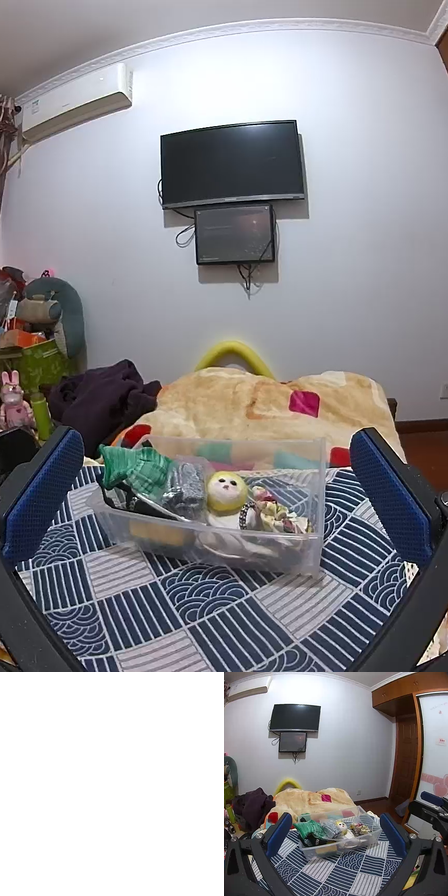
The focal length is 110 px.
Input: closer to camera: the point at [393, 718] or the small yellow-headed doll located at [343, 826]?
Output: The small yellow-headed doll located at [343, 826].
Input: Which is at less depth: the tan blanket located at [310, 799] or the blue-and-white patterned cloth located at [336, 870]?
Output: The blue-and-white patterned cloth.
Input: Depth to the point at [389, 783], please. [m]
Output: 2.32 m.
